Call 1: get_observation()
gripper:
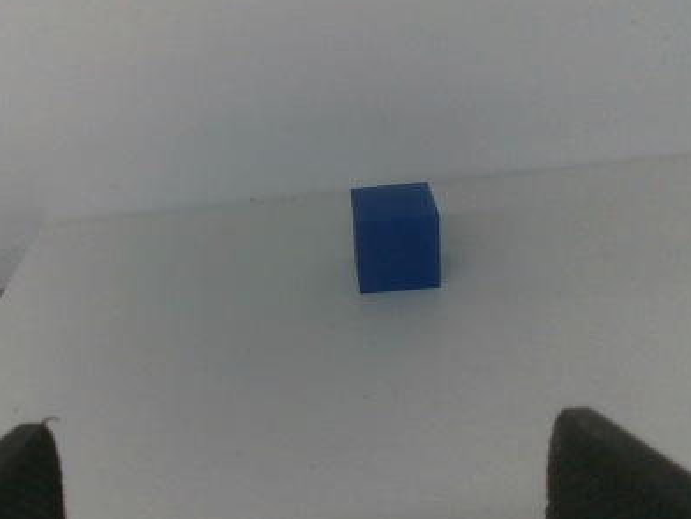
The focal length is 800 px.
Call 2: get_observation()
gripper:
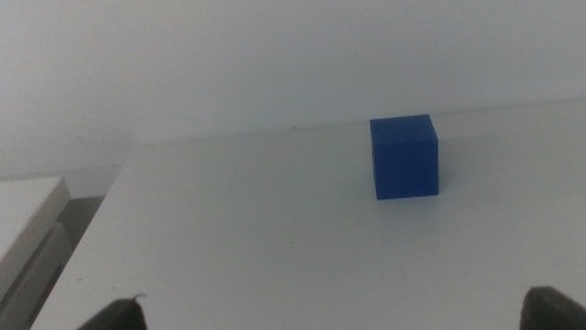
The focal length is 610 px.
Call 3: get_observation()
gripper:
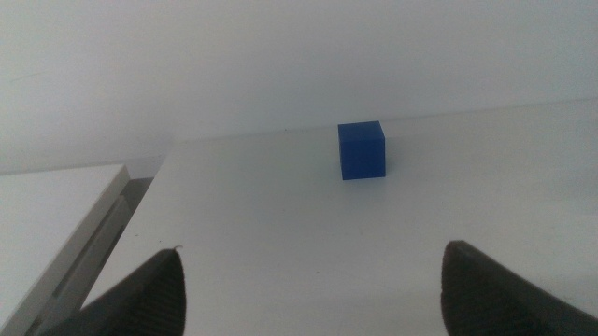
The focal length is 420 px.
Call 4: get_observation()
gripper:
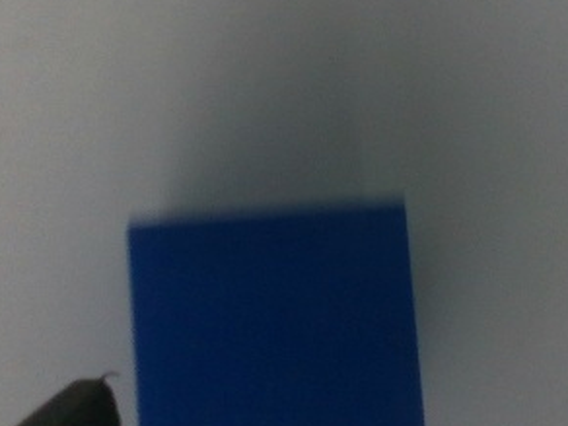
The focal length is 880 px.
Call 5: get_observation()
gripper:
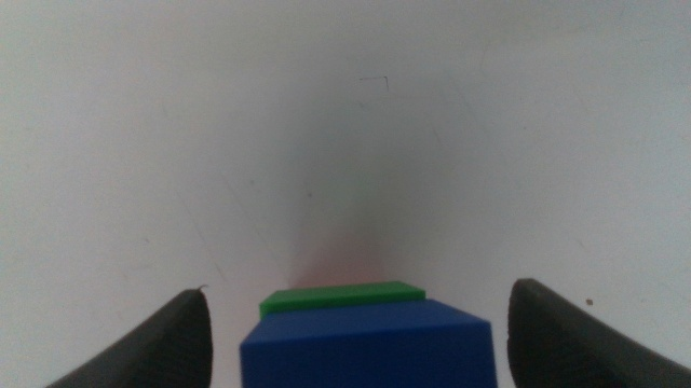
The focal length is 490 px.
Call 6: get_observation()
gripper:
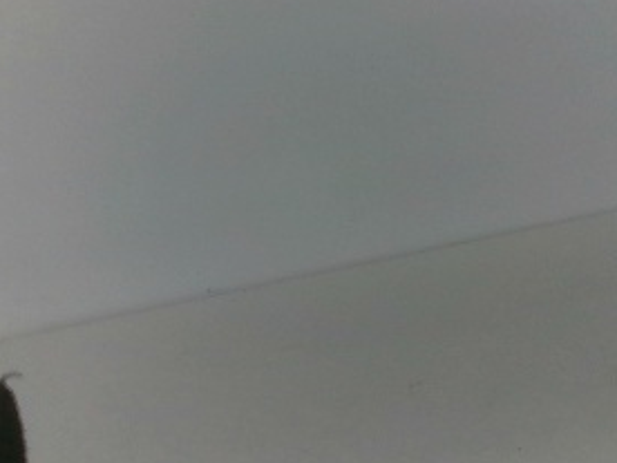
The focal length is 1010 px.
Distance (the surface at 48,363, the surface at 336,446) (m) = 0.220
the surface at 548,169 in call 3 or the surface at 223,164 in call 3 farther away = surface at 223,164 in call 3
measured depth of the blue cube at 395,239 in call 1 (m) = 0.495
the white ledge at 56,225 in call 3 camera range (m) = 0.506
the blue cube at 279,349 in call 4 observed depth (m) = 0.159
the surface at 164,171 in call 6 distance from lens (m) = 0.656
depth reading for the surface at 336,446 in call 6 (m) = 0.599
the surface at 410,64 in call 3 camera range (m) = 0.606
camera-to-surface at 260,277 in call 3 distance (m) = 0.390
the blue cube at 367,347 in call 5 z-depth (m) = 0.132
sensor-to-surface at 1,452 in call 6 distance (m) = 0.110
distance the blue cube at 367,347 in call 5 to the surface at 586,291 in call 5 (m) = 0.159
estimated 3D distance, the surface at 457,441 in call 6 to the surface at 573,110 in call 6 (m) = 0.233
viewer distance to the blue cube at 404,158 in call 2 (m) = 0.488
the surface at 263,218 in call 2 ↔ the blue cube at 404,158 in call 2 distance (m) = 0.129
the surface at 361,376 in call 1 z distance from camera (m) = 0.444
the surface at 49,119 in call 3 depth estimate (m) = 0.650
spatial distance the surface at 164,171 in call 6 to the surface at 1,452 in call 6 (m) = 0.552
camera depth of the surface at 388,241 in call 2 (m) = 0.461
